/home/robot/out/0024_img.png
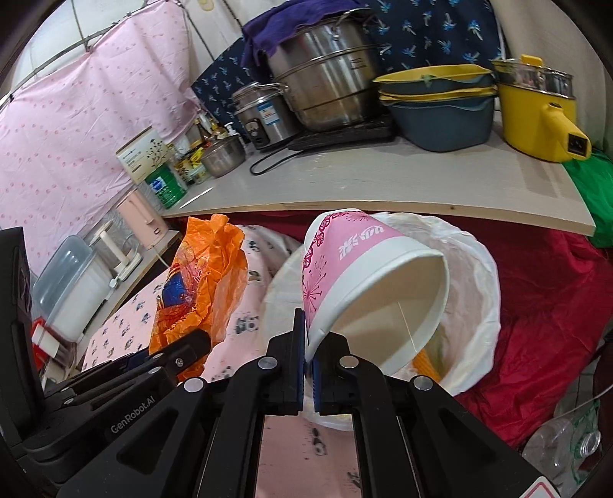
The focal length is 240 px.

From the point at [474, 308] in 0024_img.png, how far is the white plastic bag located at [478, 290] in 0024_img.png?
Just about 0.029 metres.
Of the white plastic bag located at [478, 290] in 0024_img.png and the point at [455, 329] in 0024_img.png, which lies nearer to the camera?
The white plastic bag located at [478, 290] in 0024_img.png is nearer.
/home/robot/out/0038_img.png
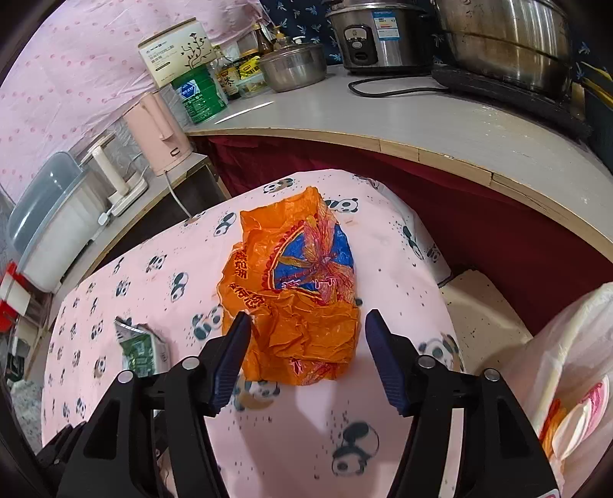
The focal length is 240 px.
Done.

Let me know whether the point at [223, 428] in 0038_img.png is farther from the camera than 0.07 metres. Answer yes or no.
yes
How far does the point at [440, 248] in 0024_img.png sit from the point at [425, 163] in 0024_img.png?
About 0.170 metres apart.
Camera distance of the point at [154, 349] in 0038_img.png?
Estimated at 0.141 metres.
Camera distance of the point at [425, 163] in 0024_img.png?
Estimated at 0.333 metres.
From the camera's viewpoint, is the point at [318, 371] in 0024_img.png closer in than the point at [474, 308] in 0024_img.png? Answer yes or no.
yes
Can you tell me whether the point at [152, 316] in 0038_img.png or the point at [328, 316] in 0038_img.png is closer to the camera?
Going with the point at [328, 316] in 0038_img.png.
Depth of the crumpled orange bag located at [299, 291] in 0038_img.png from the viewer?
Roughly 0.134 metres.
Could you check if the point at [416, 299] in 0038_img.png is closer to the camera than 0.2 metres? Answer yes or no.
yes
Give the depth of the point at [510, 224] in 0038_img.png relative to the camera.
About 0.210 metres from the camera.
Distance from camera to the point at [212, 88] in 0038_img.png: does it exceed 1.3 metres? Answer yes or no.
no
